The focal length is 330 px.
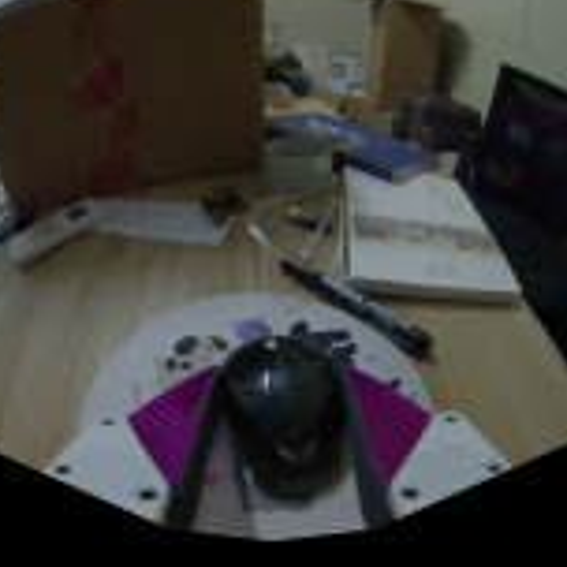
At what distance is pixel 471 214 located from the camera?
353 millimetres

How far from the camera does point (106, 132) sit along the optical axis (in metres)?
0.348

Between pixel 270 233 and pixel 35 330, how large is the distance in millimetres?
258

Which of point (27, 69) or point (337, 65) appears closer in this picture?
point (27, 69)

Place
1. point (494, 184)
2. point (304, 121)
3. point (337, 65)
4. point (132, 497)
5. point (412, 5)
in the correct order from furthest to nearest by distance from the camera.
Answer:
point (337, 65)
point (412, 5)
point (494, 184)
point (304, 121)
point (132, 497)

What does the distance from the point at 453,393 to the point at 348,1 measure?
3.940m

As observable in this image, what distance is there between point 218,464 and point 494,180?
1.253 metres

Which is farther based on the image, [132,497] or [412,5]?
[412,5]

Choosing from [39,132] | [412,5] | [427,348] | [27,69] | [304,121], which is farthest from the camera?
[412,5]

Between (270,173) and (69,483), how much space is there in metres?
0.393

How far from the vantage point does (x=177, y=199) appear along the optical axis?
1.306 ft

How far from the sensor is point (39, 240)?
30.2cm

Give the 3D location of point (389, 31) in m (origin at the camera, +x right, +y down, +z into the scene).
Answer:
(0.654, -1.455, 1.418)

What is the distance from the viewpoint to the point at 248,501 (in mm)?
149

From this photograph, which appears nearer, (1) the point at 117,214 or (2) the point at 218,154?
(1) the point at 117,214

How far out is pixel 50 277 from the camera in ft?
0.920

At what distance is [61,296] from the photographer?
263 millimetres

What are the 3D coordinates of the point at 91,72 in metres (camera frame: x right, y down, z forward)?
(-0.239, -0.253, 0.286)

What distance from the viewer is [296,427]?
0.144 meters

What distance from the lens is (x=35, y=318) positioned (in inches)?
9.40

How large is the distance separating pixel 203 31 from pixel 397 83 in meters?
1.826

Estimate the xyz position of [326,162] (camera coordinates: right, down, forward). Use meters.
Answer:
(0.056, -0.154, 0.395)

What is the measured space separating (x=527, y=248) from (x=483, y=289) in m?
0.845
